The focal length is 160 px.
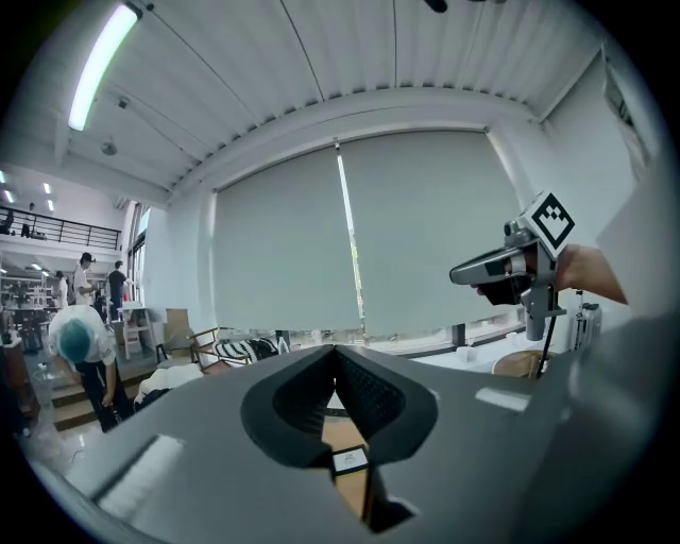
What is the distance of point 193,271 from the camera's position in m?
1.57

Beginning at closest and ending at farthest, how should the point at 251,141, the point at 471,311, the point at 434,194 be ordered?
the point at 471,311
the point at 434,194
the point at 251,141

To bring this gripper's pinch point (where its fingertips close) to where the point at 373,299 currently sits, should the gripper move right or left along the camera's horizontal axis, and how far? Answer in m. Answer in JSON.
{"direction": "right", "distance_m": 0.283}

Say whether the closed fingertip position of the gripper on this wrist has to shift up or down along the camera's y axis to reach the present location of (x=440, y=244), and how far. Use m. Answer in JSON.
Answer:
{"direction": "up", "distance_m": 0.258}

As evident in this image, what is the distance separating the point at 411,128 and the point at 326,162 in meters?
0.97

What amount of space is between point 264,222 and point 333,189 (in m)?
0.80

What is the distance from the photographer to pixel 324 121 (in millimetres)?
1304

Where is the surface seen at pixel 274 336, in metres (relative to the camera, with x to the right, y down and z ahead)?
(-0.676, 0.713, 1.570)

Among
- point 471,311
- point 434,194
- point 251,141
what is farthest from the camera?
point 251,141

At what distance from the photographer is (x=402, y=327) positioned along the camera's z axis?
4.037 feet

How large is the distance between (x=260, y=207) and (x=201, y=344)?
5.979ft

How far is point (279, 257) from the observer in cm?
151.2

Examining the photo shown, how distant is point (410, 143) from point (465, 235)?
1043 millimetres

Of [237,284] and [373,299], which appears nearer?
[373,299]

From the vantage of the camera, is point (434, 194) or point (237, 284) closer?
point (434, 194)

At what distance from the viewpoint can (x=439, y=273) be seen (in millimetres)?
1190

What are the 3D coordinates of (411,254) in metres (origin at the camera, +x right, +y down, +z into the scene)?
(0.604, -0.123, 1.251)

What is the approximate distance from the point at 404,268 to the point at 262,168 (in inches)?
75.05

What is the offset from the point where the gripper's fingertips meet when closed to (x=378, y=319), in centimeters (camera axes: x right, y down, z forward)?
(32.8, 36.2, 116.9)

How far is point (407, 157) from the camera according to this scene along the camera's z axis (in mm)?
1290

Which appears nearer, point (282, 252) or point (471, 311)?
point (471, 311)

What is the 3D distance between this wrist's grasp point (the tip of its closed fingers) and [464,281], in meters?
0.18

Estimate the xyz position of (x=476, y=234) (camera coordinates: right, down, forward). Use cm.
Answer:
(120.1, -30.6, 112.7)

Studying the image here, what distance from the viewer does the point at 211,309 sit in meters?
1.67

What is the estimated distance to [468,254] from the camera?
44.88 inches

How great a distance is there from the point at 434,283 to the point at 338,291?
0.80 meters

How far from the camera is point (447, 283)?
116.9 cm
